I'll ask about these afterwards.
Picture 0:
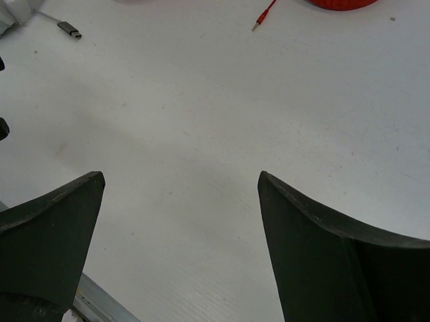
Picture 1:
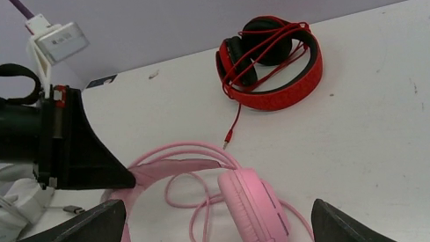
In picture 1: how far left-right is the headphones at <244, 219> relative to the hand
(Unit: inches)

0.7 in to the right

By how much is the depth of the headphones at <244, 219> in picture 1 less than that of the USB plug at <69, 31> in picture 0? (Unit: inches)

4.9 in

